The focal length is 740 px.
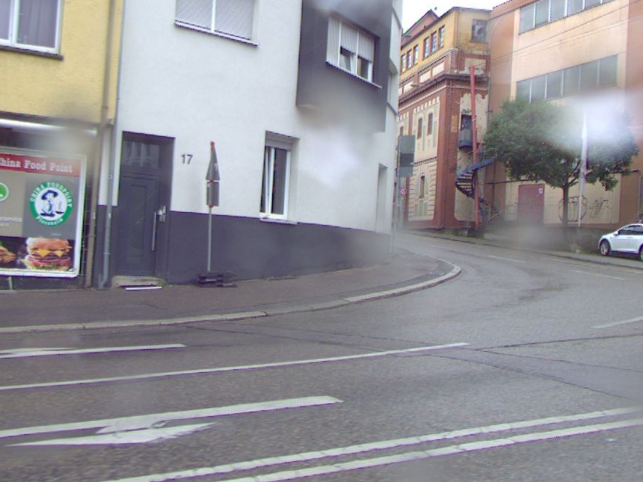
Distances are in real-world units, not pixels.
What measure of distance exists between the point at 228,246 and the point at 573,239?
27.5m

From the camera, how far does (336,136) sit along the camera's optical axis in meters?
19.7

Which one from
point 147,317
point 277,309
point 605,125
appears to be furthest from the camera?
point 605,125

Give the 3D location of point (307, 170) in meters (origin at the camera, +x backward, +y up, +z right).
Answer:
(-18.61, 1.70, -0.38)

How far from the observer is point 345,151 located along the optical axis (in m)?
20.2

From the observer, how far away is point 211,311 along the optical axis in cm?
1229

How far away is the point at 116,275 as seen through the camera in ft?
49.0

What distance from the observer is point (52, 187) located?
14194 mm

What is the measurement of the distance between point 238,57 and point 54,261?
20.1ft

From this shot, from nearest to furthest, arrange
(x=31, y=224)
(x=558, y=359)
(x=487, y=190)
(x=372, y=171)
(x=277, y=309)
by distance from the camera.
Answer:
(x=558, y=359)
(x=277, y=309)
(x=31, y=224)
(x=372, y=171)
(x=487, y=190)

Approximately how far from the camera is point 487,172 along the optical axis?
186ft

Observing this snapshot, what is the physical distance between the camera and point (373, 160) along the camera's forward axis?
74.0 feet

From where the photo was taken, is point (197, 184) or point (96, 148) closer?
point (96, 148)

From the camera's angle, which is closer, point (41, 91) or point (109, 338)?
point (41, 91)

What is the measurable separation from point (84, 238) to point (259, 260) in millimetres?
4355

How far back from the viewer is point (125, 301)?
12442 millimetres

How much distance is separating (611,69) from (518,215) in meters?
10.3

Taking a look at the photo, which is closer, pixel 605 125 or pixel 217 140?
pixel 217 140

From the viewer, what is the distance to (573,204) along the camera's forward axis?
162ft

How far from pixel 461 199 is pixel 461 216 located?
126 cm

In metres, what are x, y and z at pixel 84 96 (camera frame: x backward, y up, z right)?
(-14.04, 2.74, -4.70)

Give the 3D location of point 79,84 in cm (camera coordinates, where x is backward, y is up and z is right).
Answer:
(-1397, 297, -477)

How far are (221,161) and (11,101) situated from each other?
16.0ft
